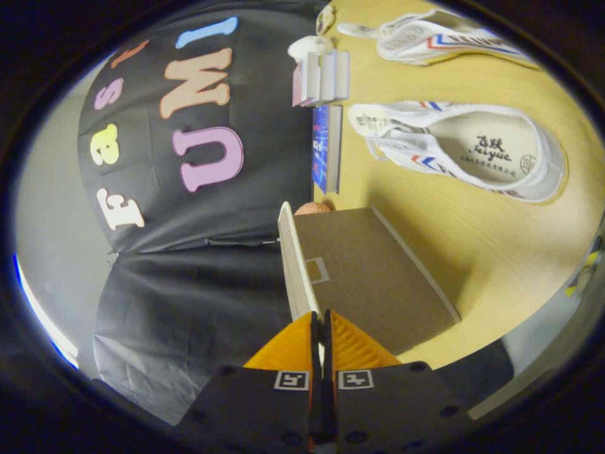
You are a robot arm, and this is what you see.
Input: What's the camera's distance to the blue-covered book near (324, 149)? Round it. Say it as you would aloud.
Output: fifty centimetres
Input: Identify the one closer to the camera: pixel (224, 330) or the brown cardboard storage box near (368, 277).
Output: the brown cardboard storage box near (368, 277)
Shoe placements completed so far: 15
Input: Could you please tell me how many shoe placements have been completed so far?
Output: 15 placements
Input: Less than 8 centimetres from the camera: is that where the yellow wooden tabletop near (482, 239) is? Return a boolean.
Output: false
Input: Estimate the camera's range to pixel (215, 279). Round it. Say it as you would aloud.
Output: eighty-three centimetres
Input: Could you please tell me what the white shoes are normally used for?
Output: They are worn on the feet for walking or sports.
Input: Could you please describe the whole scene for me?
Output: A gripper with orange fingers reaches toward a light wooden table holding a pair of white shoes, a brown box-like object and a few books or small boxes. Behind the table hangs a black cloth decorated with colourful letters. The view is turned sideways and curved by a wide-angle lens.
